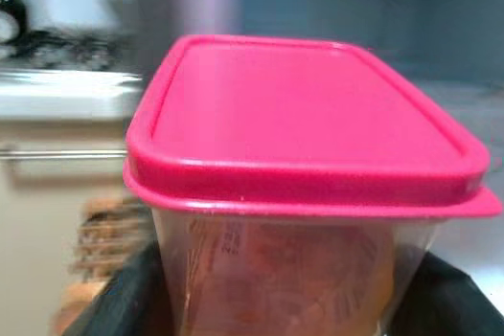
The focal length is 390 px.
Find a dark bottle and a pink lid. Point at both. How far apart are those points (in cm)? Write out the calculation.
Dark bottle: at (3, 16), depth ≈ 83.5 cm
Pink lid: at (252, 126), depth ≈ 7.6 cm
Gap in the image plane ≈ 67.3 cm
Depth gap = 83.5 − 7.6 = 75.9 cm
Straight-line distance = √(gap in the image plane² + depth gap²) = √(67.3² + 75.9²) = 101.4 cm
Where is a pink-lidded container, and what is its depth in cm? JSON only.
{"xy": [299, 174], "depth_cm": 5.9}
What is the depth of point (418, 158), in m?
0.067
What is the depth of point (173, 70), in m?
0.099
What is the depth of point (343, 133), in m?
0.075
